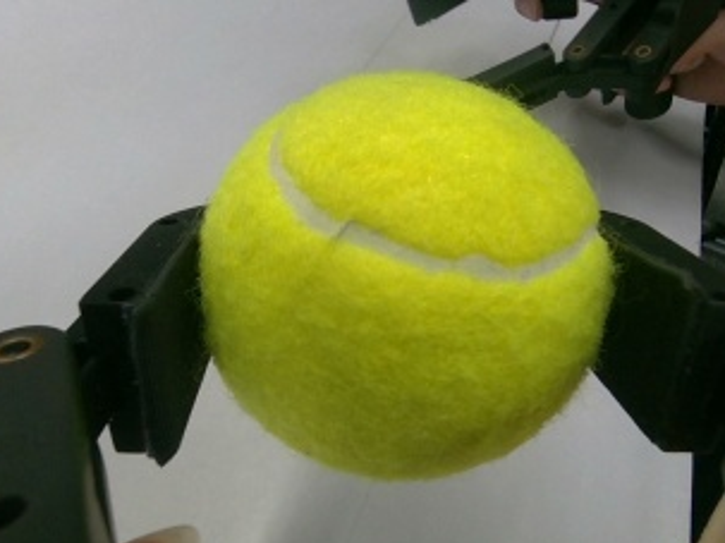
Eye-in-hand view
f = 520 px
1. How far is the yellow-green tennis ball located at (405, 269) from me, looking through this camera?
Somewhere near 0.069 m.
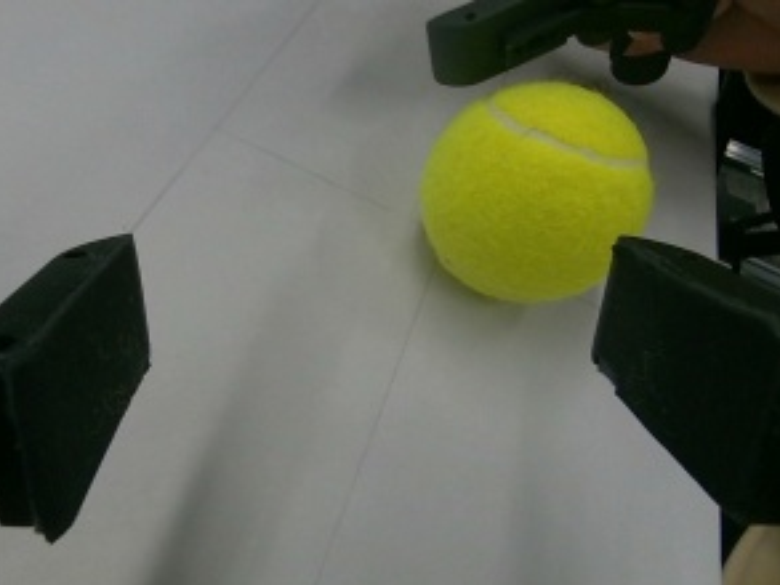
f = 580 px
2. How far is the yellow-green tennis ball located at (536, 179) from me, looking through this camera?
Somewhere near 0.150 m.
